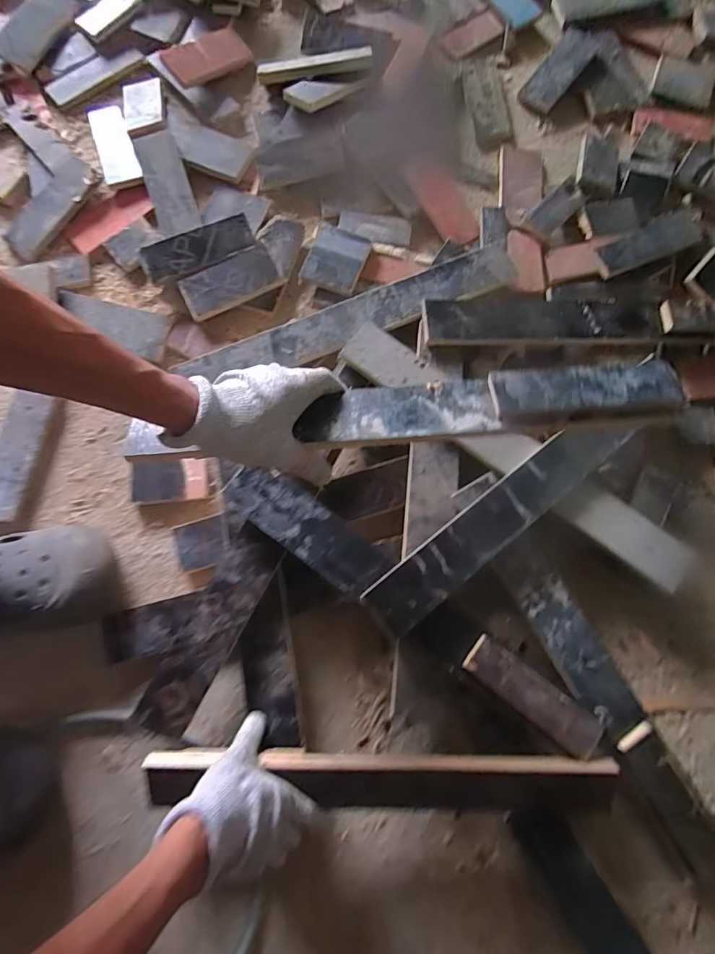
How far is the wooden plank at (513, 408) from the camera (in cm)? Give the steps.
Endpoints: (295, 422), (683, 391)
Actual span ≈ 36.0 cm
Apparent span = sqrt((683 - 295)^2 + (422 - 391)^2) = 389 px
Focal length ≈ 460 px
Depth = focal length * actual span / apparent span = 460 * 36.0 / 389 = 42.6 cm
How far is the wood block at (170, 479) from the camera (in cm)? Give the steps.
Endpoints: (130, 484), (210, 480)
Actual span ≈ 10.8 cm
Apparent span = sqrt((210 - 130)^2 + (484 - 480)^2) = 80 px
Depth = focal length * actual span / apparent span = 460 * 10.8 / 80 = 62.1 cm
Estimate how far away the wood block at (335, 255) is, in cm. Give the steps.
Endpoints: (349, 233), (324, 290)
Actual span ≈ 9.6 cm
Apparent span = sqrt((349 - 324)^2 + (290 - 233)^2) = 62 px
Depth = focal length * actual span / apparent span = 460 * 9.6 / 62 = 71.2 cm
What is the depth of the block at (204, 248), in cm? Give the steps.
Endpoints: (144, 270), (250, 227)
Actual span ≈ 16.9 cm
Apparent span = sqrt((250 - 144)^2 + (270 - 227)^2) = 114 px
Depth = focal length * actual span / apparent span = 460 * 16.9 / 114 = 68.2 cm
